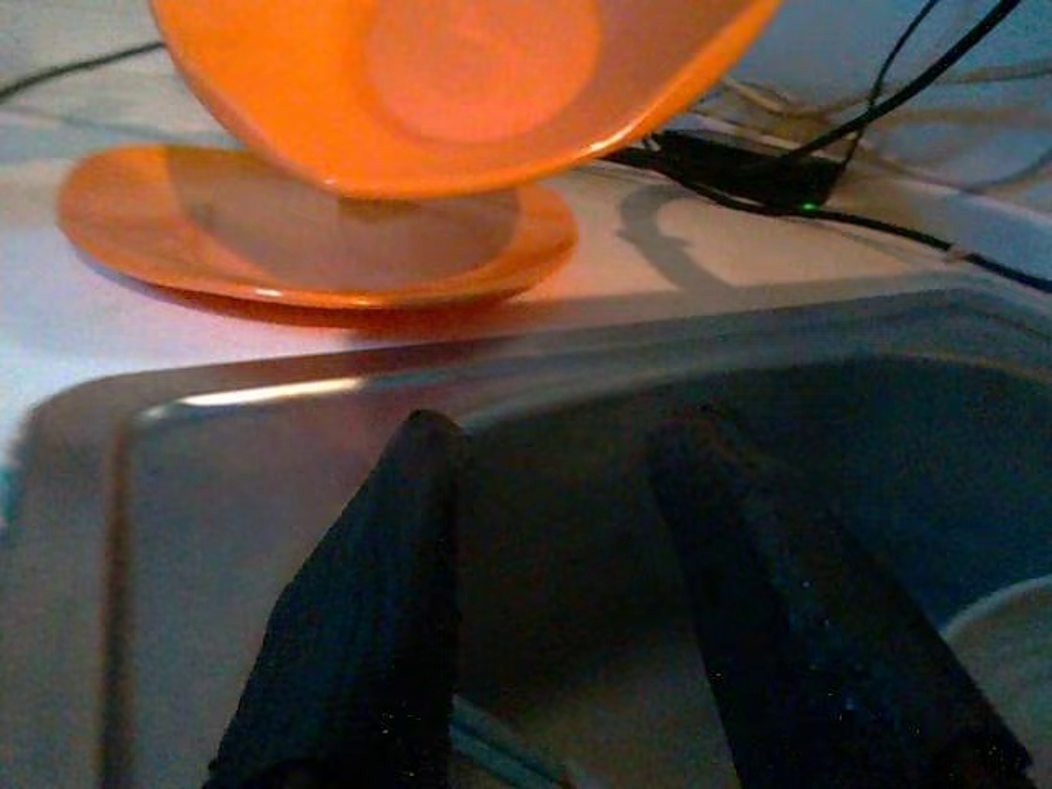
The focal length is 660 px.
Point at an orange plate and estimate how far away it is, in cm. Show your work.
Position in the image: (206, 221)
Edge pixels: (60, 204), (563, 262)
Span in pixels = √((563 − 60)² + (262 − 204)²) = 506 px
True span ≈ 20.1 cm
Distance = focal length × true span ÷ span in pixels = 660 × 20.1 ÷ 506 = 26.2 cm
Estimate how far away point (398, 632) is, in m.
0.063
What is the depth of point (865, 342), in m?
0.281
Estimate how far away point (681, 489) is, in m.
0.090
